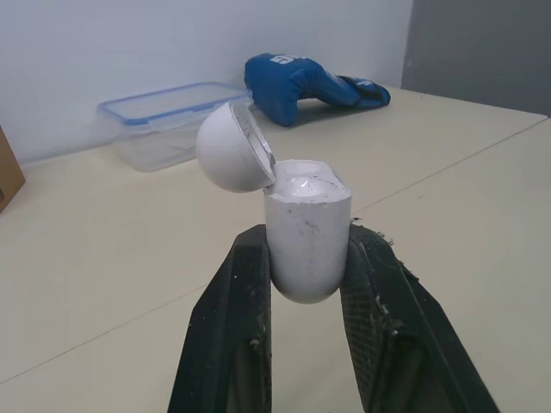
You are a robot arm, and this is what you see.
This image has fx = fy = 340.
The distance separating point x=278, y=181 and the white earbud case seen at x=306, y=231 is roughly 0.014 meters.
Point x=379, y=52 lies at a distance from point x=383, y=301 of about 0.905 meters.
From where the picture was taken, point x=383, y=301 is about 0.063 meters away.
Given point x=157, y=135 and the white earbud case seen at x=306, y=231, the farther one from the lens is point x=157, y=135.
